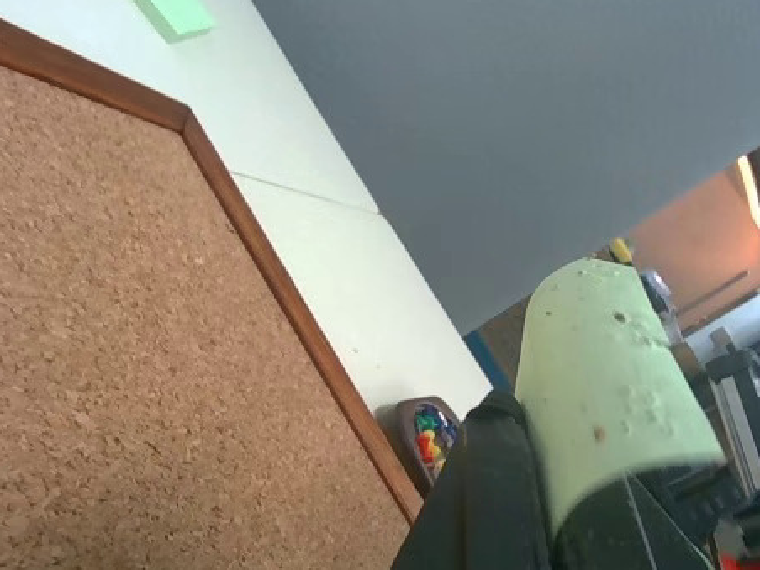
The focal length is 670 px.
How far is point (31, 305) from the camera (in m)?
0.147
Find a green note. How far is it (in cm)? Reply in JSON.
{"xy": [611, 407], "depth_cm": 8.2}
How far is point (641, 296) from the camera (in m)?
0.108
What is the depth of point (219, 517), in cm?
16.4
